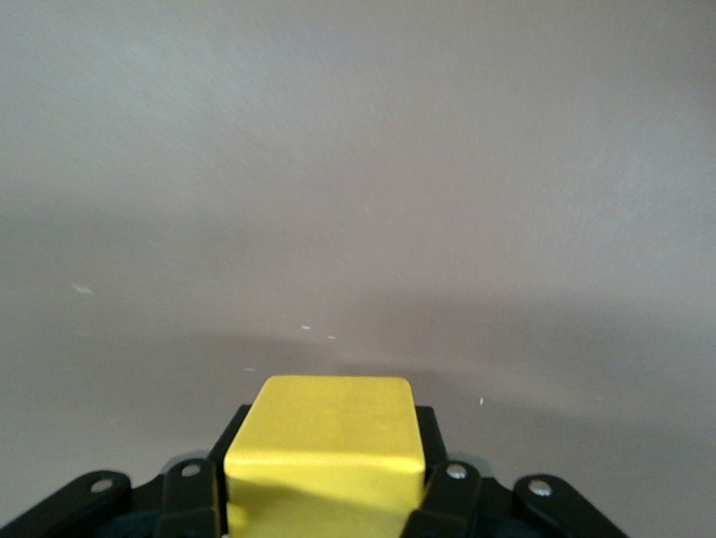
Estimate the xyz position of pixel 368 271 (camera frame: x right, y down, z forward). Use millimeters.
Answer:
(5, 1, 213)

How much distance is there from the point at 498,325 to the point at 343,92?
0.418 feet

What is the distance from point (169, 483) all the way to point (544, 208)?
178 mm

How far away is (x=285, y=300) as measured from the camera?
217 millimetres

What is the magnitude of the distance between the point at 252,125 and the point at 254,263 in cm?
6.3

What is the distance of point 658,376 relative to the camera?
210 mm

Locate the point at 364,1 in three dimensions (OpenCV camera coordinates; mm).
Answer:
(3, -116, 197)

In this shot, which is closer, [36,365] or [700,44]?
[700,44]

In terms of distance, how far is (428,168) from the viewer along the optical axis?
0.20 metres

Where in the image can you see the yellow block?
(325, 446)

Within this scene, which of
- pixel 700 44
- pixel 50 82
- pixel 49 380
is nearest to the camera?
pixel 700 44

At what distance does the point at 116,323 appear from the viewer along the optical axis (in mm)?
225

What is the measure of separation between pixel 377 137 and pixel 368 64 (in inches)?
1.26

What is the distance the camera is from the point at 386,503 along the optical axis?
0.11 meters

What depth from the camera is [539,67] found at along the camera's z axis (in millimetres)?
196

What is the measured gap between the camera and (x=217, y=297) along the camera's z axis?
0.22 metres

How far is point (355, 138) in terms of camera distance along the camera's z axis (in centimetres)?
20.5

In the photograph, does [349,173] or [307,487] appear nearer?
[307,487]
